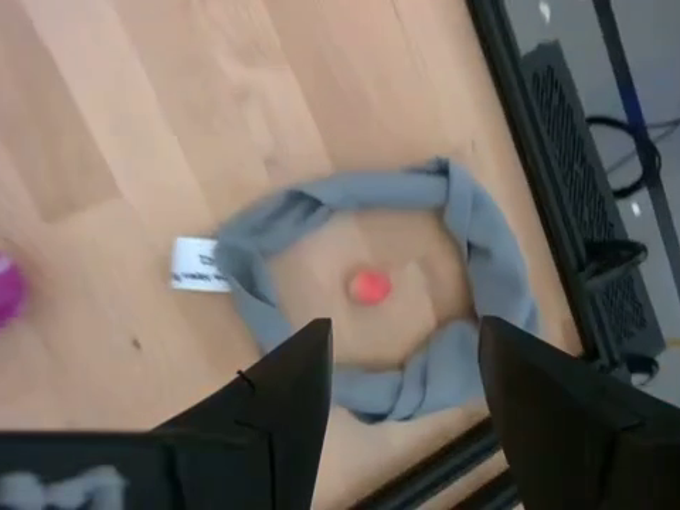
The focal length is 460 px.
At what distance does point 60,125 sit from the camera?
0.295 meters

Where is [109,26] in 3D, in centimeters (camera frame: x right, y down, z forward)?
(-14.8, -14.7, 30.0)

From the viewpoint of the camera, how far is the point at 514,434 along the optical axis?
0.276 ft

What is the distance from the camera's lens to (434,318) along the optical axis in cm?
37.7

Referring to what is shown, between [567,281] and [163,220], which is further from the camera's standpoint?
[567,281]

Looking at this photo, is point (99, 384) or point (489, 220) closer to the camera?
point (99, 384)

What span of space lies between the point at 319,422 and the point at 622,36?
188.8cm

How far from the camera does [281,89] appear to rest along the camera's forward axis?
0.333 meters

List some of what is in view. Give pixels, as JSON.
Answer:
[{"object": "grey cloth ring", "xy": [479, 241]}]

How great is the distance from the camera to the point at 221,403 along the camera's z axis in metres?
0.065

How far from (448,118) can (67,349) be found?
0.324m

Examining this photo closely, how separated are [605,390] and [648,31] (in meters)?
1.970

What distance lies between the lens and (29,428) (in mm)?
298

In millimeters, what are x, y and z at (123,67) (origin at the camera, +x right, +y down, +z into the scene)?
(-141, -122, 304)

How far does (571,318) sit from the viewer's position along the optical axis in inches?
16.50

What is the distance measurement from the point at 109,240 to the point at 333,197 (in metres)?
0.150

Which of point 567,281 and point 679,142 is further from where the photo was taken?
point 679,142

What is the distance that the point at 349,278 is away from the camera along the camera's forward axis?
354mm
